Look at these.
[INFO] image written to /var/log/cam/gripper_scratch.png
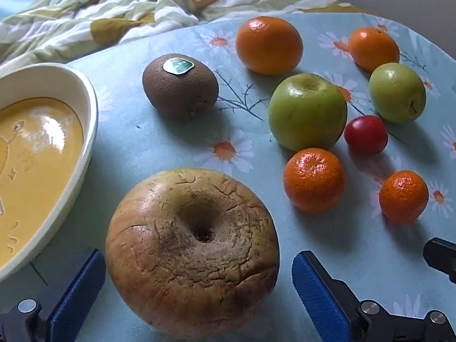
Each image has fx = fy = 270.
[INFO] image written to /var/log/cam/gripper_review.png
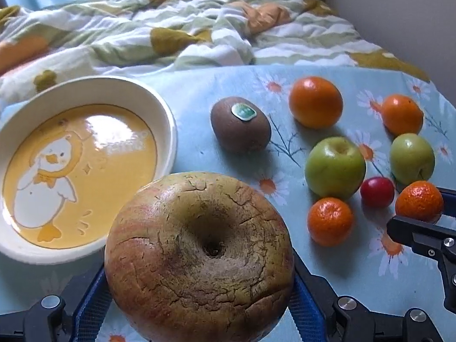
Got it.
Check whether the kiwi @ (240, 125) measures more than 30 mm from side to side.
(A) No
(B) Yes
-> B
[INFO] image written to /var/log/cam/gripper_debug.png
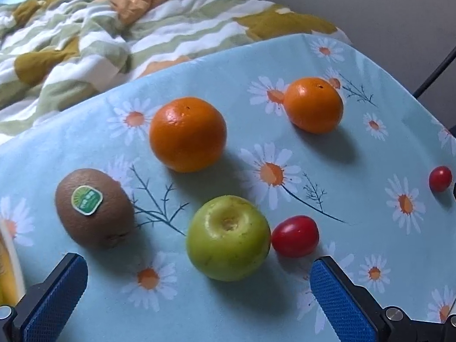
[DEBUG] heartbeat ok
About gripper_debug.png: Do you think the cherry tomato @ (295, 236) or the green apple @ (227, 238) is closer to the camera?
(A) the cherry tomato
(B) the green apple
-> B
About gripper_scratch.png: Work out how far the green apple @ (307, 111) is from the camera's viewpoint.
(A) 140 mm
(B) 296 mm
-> A
